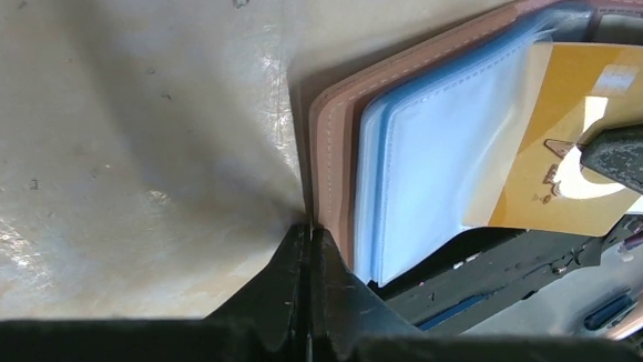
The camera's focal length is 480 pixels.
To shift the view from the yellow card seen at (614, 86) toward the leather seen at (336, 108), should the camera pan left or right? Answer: Left
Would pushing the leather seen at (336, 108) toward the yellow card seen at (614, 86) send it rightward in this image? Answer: Yes
